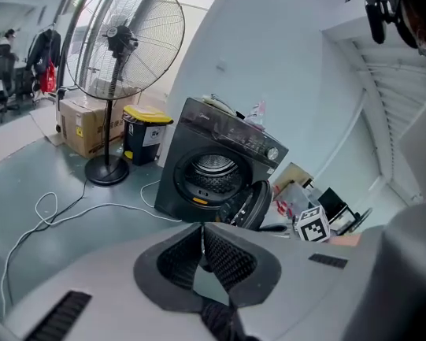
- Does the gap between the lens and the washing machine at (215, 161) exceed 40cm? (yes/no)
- Yes.
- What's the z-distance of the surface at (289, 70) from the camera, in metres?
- 0.898m, roughly.
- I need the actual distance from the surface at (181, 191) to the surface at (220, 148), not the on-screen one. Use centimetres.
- 38.5cm or so.
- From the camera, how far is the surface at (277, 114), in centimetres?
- The camera is 115.9cm from the surface at (277, 114).
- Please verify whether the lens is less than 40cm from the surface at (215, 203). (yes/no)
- No.
